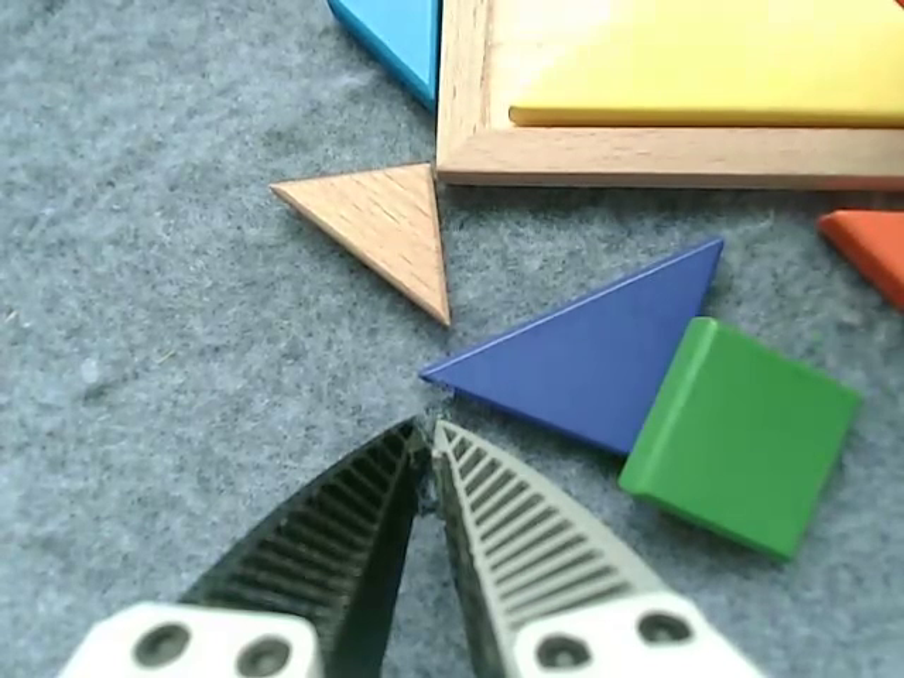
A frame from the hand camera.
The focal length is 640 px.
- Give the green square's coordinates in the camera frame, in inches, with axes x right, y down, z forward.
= (2.1, 0.8, 4.6)
